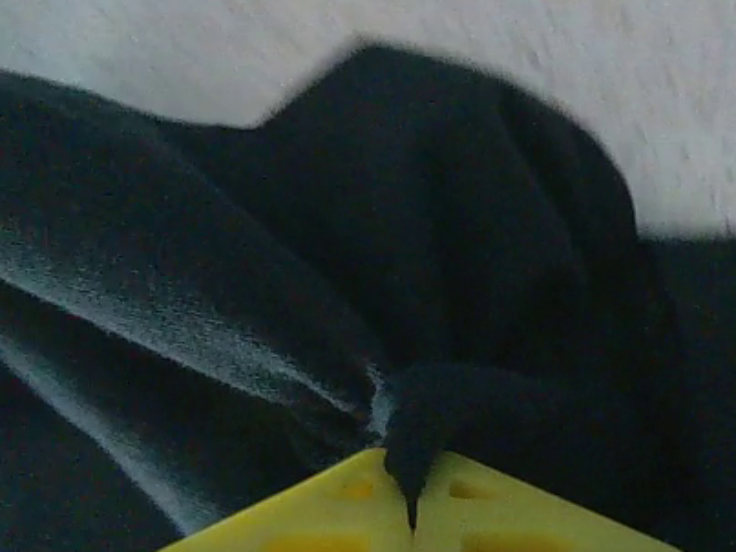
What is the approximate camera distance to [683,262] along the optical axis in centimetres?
19.2

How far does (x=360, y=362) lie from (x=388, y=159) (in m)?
0.073

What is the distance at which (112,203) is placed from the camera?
152 millimetres

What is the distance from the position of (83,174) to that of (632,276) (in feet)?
0.466

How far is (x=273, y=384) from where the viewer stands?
158 mm

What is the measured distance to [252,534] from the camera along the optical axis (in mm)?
73

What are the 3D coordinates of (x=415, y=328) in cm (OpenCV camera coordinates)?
(1.2, 1.3, 18.5)

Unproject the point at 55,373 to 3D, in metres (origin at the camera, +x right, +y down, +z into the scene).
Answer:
(-0.080, 0.025, 0.189)

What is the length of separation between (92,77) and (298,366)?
175 mm

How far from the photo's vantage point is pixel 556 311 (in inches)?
7.58

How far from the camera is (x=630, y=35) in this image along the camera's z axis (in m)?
0.198

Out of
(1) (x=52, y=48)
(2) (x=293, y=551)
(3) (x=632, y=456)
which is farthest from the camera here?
(1) (x=52, y=48)

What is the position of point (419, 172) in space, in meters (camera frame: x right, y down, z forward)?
(0.014, -0.029, 0.199)

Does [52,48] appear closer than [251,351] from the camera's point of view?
No

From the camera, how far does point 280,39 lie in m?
0.240

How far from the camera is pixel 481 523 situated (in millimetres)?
73

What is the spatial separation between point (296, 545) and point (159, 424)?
0.397ft

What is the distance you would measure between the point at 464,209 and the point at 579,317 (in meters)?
0.043

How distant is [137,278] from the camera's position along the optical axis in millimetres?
150

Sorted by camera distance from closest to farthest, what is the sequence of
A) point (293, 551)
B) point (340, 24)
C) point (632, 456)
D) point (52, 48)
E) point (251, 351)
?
point (293, 551) → point (251, 351) → point (632, 456) → point (340, 24) → point (52, 48)

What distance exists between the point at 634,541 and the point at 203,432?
136 mm

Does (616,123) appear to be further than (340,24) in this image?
No
